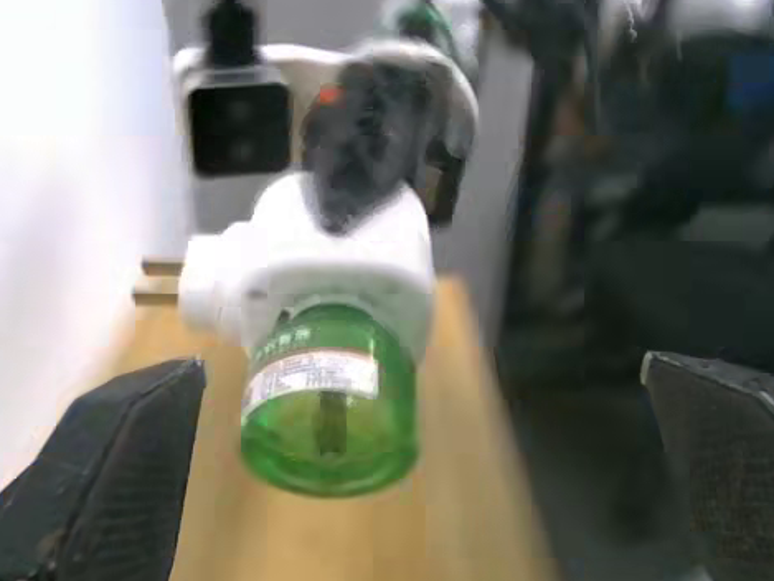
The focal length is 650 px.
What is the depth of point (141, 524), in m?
0.07
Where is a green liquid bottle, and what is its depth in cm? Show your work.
Position in the image: (330, 398)
Edge pixels: (329, 306), (329, 495)
Size in pixels = 495 - 306 = 189 px
Real size ≈ 4.7 cm
Depth = focal length * real size / size in pixels = 650 * 4.7 / 189 = 16.2 cm
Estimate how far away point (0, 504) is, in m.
0.06
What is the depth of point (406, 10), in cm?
30.1
